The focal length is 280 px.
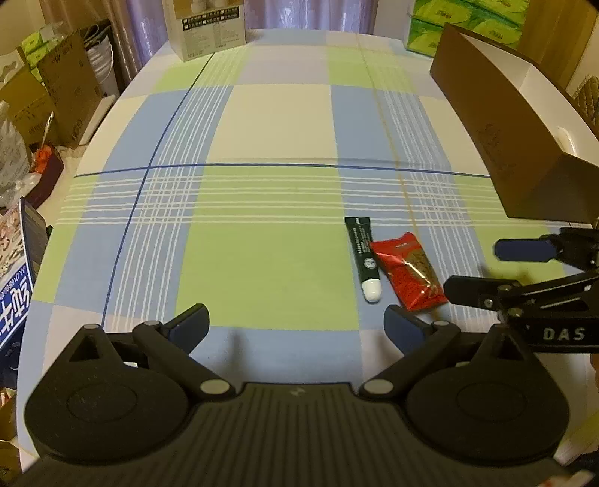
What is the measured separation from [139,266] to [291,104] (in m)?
0.276

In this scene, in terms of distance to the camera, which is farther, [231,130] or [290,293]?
[231,130]

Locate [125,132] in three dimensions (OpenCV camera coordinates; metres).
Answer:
(-0.245, -0.152, 0.321)

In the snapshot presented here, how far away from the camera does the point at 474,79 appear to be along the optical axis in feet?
0.977

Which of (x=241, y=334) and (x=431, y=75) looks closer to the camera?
(x=241, y=334)

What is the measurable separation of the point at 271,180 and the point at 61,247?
10.03 inches

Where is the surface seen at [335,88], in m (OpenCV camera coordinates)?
(0.056, -0.229, 0.376)

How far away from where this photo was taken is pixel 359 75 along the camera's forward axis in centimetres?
40.2

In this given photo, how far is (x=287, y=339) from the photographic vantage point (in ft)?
0.665

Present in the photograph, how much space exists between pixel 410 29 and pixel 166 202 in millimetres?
590

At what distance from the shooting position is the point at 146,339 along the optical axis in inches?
3.20

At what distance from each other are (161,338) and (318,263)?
0.550 feet

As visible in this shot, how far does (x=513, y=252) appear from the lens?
15.8 centimetres

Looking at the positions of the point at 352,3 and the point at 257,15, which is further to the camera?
the point at 257,15

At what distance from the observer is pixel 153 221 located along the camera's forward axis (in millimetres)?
253

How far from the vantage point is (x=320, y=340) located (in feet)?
0.666

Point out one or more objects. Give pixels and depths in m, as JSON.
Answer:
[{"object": "table", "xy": [277, 124], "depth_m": 0.327}, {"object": "tube", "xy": [364, 258], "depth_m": 0.226}, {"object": "beige carton", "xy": [206, 29], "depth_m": 0.387}]

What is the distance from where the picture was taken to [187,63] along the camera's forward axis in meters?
0.418
